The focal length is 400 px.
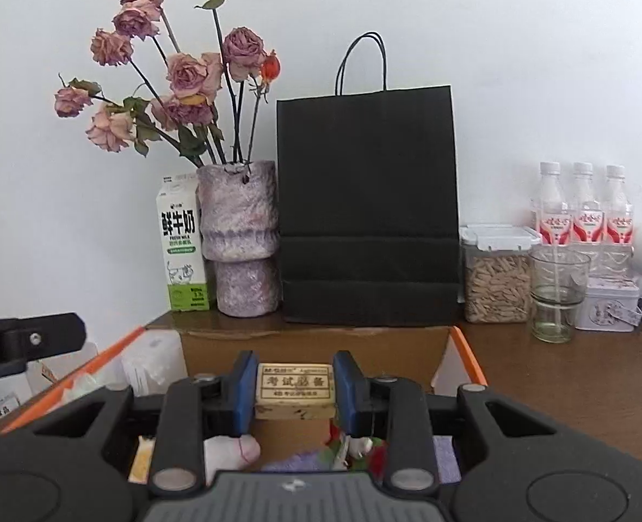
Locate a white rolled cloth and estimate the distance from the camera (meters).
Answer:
(232,451), 0.260 meters

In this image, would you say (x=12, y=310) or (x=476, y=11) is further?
(x=12, y=310)

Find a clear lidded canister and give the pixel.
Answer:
(497,277)

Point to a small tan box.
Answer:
(295, 392)

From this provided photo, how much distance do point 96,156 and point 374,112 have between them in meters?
0.62

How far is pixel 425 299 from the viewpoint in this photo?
553mm

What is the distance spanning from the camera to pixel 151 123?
22.62 inches

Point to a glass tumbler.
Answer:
(556, 293)

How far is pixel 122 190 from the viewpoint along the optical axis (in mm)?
782

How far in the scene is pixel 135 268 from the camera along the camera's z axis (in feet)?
2.68

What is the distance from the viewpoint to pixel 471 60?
1.837ft

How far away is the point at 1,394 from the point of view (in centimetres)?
116.2

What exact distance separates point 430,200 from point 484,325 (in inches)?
7.60

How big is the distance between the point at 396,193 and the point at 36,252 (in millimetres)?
950

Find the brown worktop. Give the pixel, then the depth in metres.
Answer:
[594,389], 0.344 metres

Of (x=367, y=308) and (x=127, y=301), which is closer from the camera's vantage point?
(x=367, y=308)

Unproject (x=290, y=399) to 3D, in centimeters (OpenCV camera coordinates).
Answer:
(-0.9, 4.1, 11.7)

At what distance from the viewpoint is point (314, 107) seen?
552 mm

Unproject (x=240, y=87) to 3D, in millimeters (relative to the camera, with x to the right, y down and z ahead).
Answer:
(-109, -241, 520)

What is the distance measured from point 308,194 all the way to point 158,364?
13.04 inches

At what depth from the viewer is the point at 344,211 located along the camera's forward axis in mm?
563

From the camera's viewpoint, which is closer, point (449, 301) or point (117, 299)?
point (449, 301)

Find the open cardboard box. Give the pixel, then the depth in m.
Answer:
(316, 351), 0.389 m
